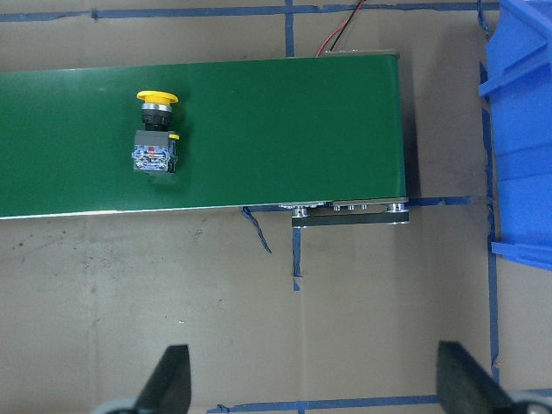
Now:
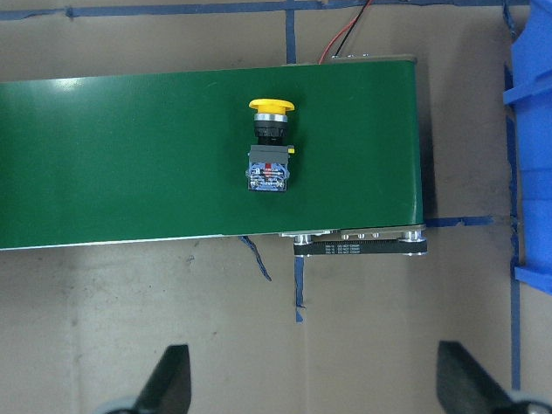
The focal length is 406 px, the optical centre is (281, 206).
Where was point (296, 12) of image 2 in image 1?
[294, 15]
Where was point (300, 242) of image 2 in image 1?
[298, 215]
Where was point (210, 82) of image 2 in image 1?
[219, 72]
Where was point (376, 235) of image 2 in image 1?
[364, 206]
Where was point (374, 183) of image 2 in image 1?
[362, 161]
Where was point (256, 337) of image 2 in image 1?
[257, 304]
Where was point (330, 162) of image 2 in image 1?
[324, 141]
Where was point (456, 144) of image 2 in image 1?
[437, 131]
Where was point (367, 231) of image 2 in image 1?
[356, 202]
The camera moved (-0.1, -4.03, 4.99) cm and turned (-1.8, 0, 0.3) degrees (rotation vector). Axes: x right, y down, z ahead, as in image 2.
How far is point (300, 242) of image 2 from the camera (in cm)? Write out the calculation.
Match in image 1: (298, 215)
Lens distortion: small
Corrected for the turn = (298, 215) rotated by (1.8, 0, -0.3) degrees = (298, 202)
Shift in y = 202 - 242 = -40 px
Pixels from centre = 202 - 206 = -4 px
Depth = (focal length * move down - pixels from centre * move ahead) / shift = (406 * (-4.03) - (-4) * 4.99) / (-40) = (-1636.18 - (-19.96)) / (-40) = -1616.22 / (-40) = 40.4 cm
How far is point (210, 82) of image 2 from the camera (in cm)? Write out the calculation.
Match in image 1: (219, 72)
Lens distortion: small
Corrected for the turn = (219, 72) rotated by (1.8, 0, -0.3) degrees = (218, 58)
Shift in y = 58 - 82 = -24 px
Pixels from centre = 58 - 206 = -148 px
Depth = (focal length * move down - pixels from centre * move ahead) / shift = (406 * (-4.03) - (-148) * 4.99) / (-24) = (-1636.18 - (-738.52)) / (-24) = -897.66 / (-24) = 37.4 cm
